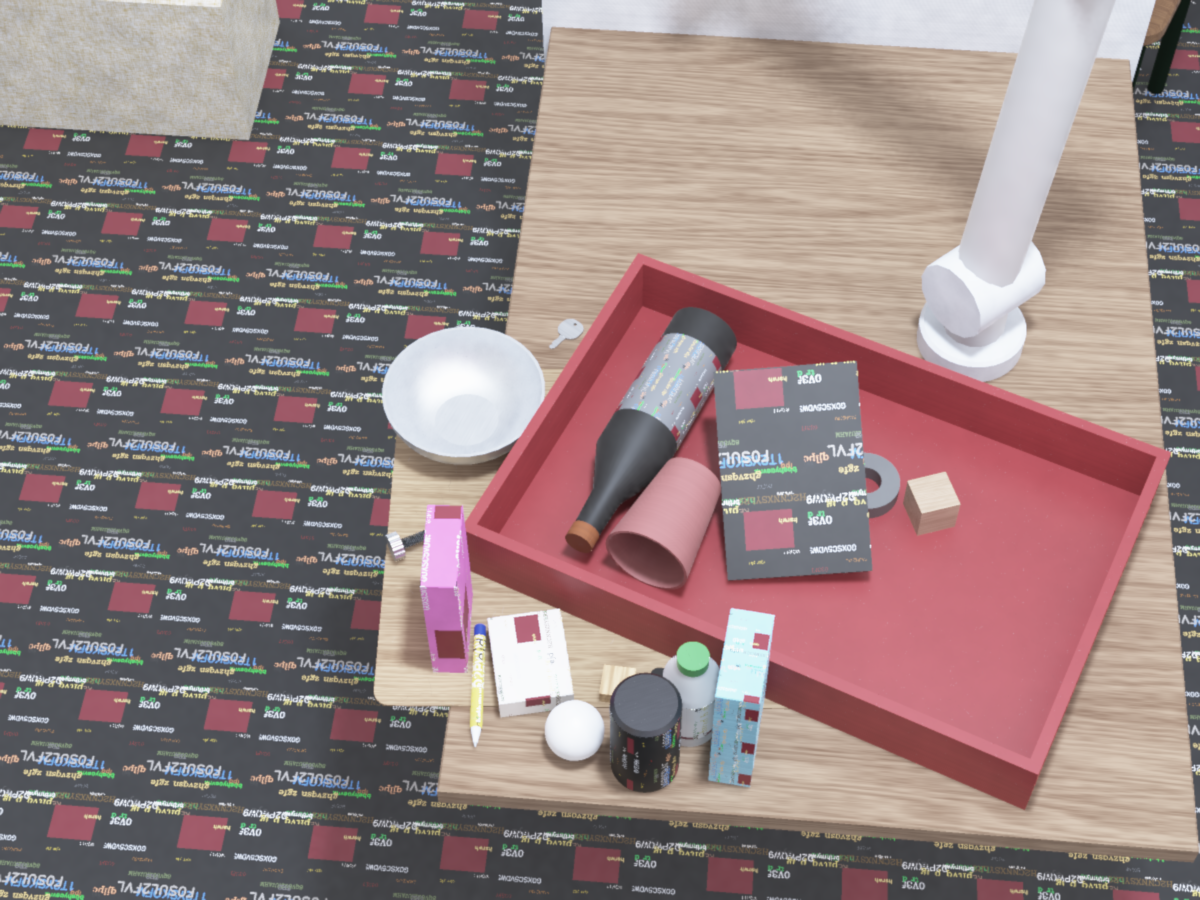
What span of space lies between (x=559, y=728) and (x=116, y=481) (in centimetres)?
131.0

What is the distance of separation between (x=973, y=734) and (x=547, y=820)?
87.7 cm

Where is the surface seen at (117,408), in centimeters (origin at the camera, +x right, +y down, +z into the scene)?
(-73.5, -6.3, 306.9)

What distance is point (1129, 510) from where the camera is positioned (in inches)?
82.05

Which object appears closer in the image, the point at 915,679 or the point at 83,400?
the point at 915,679

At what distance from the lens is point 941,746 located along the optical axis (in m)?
1.876

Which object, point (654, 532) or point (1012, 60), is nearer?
point (654, 532)

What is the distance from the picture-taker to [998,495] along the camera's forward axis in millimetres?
2096

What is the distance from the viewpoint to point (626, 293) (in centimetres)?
217.2

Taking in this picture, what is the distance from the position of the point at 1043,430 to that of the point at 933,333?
0.173 meters

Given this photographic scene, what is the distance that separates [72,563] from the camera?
2.909 m

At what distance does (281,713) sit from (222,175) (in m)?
1.020

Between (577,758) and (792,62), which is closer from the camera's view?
(577,758)

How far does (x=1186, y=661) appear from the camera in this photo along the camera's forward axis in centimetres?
280.2

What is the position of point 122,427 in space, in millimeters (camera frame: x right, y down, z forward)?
(-722, -34, 3048)

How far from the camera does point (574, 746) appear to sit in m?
1.890

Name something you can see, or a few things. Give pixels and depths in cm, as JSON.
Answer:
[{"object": "box", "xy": [530, 662], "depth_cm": 195.7}, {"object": "cup", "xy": [666, 525], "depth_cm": 197.6}]

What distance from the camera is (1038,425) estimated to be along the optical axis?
2084mm
